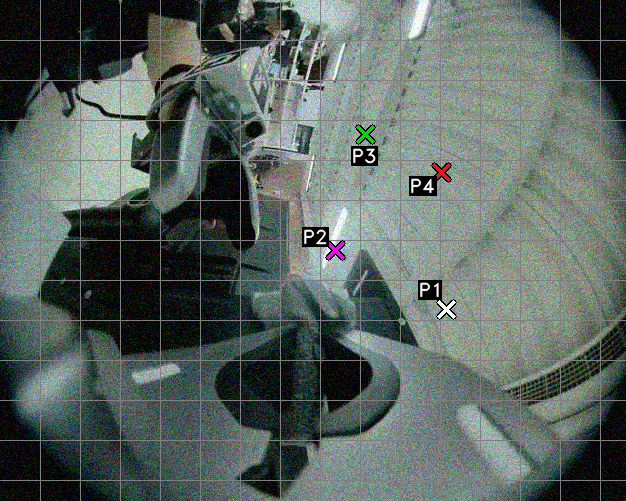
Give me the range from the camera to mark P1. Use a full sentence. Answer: Mark P1 has a depth from the camera of 2.7 ft.
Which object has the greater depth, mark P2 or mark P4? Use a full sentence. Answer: Of mark P2 and mark P4, the more distant from the viewpoint is mark P2.
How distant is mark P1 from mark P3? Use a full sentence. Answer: The distance of mark P3 from mark P1 is about 8.9 ft.
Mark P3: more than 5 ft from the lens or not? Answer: yes
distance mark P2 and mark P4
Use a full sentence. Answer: Going straight from mark P2 to mark P4 covers 5.3 ft.
